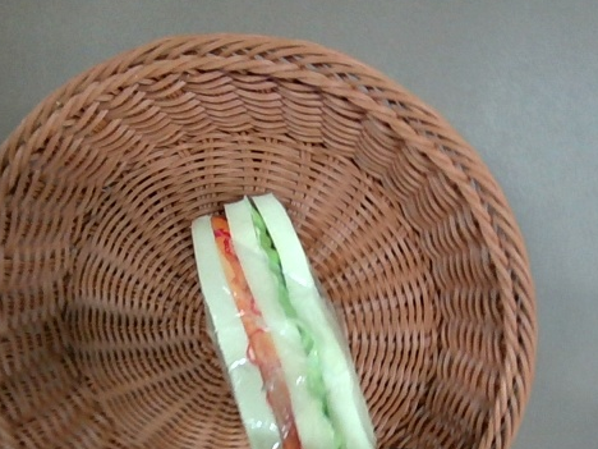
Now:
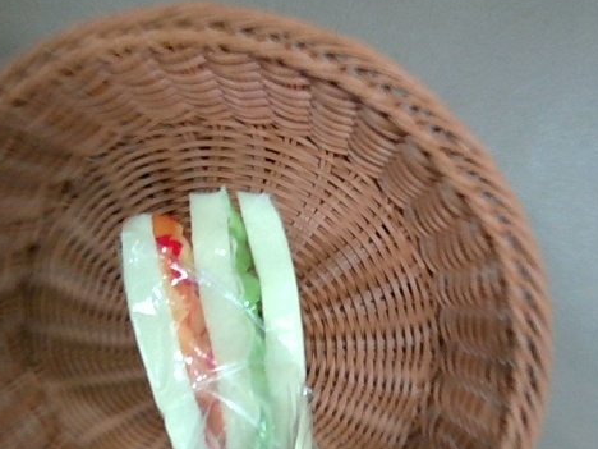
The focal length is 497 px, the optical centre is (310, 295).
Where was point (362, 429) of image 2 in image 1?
[383, 383]
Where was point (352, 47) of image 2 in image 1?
[305, 47]
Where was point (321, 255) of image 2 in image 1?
[316, 233]
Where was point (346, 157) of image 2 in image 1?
[322, 144]
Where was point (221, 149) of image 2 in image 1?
[213, 158]
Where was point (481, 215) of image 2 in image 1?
[444, 168]
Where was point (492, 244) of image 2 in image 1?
[460, 191]
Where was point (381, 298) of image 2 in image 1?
[377, 262]
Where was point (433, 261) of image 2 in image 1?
[417, 221]
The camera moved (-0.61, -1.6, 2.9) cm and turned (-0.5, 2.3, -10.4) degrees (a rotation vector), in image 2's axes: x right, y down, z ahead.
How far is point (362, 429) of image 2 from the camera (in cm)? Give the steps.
Match in image 1: (383, 383)
Lens distortion: small
With the camera's turn undone = (383, 383) rotated by (0.5, -2.3, 10.4) degrees = (346, 388)
Parallax in y = 388 - 429 = -41 px
Pixels from centre = 388 - 295 = 93 px
Depth = (focal length * move down - pixels from centre * move ahead) / parallax = (497 * (-1.6) - 93 * 2.9) / (-41) = (-795.2 - 269.7) / (-41) = -1064.9 / (-41) = 26.0 cm
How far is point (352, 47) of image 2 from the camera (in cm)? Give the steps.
Match in image 1: (305, 47)
Lens distortion: small
With the camera's turn undone = (305, 47) rotated by (0.5, -2.3, 10.4) degrees = (331, 43)
Parallax in x = 331 - 352 = -21 px
Pixels from centre = 331 - 310 = 21 px
Depth = (focal length * move right - pixels from centre * move ahead) / parallax = (497 * (-0.61) - 21 * 2.9) / (-21) = (-303.17 - 60.9) / (-21) = -364.07 / (-21) = 17.3 cm
